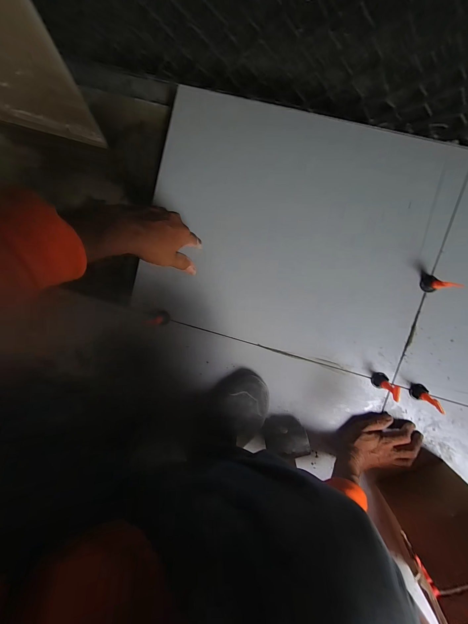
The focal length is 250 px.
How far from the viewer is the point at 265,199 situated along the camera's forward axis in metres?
0.529

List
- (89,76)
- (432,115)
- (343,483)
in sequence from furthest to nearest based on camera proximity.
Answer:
(89,76)
(432,115)
(343,483)

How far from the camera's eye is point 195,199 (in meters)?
0.536

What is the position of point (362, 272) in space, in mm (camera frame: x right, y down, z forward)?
(262, -80, 505)

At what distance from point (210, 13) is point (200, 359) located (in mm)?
646

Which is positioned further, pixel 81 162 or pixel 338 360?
pixel 81 162

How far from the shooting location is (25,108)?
0.558 m

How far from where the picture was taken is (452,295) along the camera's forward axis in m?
0.752

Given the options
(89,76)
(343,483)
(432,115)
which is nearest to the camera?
(343,483)

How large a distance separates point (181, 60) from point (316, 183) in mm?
411

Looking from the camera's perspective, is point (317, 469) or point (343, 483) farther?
point (317, 469)

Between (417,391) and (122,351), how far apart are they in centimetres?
61.3

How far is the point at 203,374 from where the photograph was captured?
1.843 feet

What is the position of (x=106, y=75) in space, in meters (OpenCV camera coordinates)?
(-0.315, -0.583, 0.611)

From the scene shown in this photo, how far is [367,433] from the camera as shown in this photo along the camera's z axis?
1.670ft

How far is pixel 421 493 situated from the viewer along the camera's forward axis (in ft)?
1.618

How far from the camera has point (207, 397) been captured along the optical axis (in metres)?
0.554

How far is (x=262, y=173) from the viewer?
52.2cm

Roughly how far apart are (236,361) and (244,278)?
0.614ft

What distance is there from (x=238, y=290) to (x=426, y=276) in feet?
1.257

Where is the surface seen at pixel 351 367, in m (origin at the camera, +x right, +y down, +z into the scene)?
(0.250, 0.119, 0.529)

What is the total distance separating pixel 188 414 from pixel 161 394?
0.237 feet

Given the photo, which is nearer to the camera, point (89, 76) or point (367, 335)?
point (367, 335)
